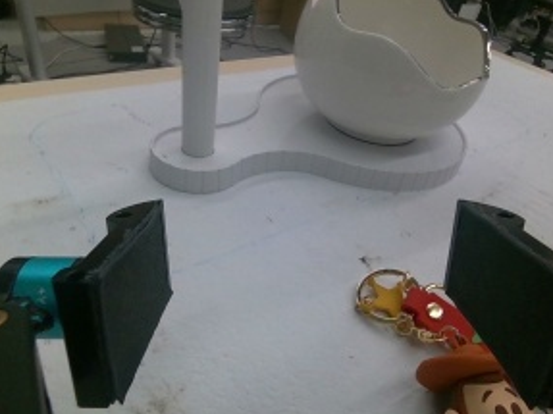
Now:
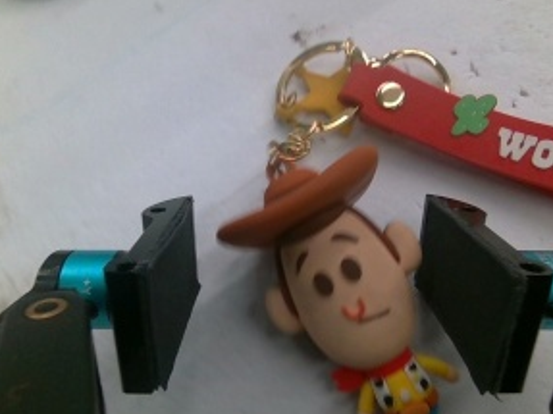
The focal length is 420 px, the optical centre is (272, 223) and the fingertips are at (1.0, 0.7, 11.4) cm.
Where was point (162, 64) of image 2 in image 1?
[274, 256]
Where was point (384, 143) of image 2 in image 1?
[426, 340]
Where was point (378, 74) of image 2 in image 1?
[427, 296]
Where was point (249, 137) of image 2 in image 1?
[337, 317]
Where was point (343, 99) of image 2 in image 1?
[406, 308]
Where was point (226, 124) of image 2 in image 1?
[321, 305]
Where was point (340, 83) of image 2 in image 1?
[397, 295]
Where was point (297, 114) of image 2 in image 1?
[370, 309]
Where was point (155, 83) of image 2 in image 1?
[269, 268]
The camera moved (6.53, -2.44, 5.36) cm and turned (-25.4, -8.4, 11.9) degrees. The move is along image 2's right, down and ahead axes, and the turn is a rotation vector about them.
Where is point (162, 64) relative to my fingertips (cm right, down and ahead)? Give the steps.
Same point in image 1: (274, 256)
Lens distortion: small
With the camera's turn undone = (274, 256) rotated by (25.4, 8.4, -11.9) degrees = (326, 55)
Parallax in x = 326 - 162 = 164 px
Pixels from centre = 326 - 272 = 54 px
Depth = (focal length · move right - pixels from centre · move ahead) / parallax = (420 · 6.53 - 54 · 5.36) / 164 = (2742.6 - 289.44) / 164 = 2453.16 / 164 = 15.0 cm
Right of the camera = (x - centre x) · depth / focal length = (162 - 272) · 15.0 / 420 = -3.9 cm
Down from the camera = (y - centre y) · depth / focal length = (64 - 223) · 15.0 / 420 = -5.7 cm
From the fingertips = (right, down, depth) - fingertips = (-3.9, -5.7, 15.0) - (1.0, 0.7, 11.4) = (-4.9, -6.4, 3.6) cm
Between the fingers? no
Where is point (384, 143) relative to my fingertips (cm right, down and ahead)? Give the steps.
Same point in image 1: (426, 340)
Lens distortion: small
With the camera's turn undone = (426, 340) rotated by (25.4, 8.4, -11.9) degrees = (502, 109)
Parallax in x = 502 - 384 = 118 px
Pixels from centre = 502 - 272 = 230 px
Depth = (focal length · move right - pixels from centre · move ahead) / parallax = (420 · 6.53 - 230 · 5.36) / 118 = (2742.6 - 1232.8) / 118 = 1509.8 / 118 = 12.8 cm
Right of the camera = (x - centre x) · depth / focal length = (384 - 272) · 12.8 / 420 = 3.4 cm
Down from the camera = (y - centre y) · depth / focal length = (143 - 223) · 12.8 / 420 = -2.4 cm
From the fingertips = (right, down, depth) - fingertips = (3.4, -2.4, 12.8) - (1.0, 0.7, 11.4) = (2.4, -3.1, 1.4) cm
Between the fingers? no
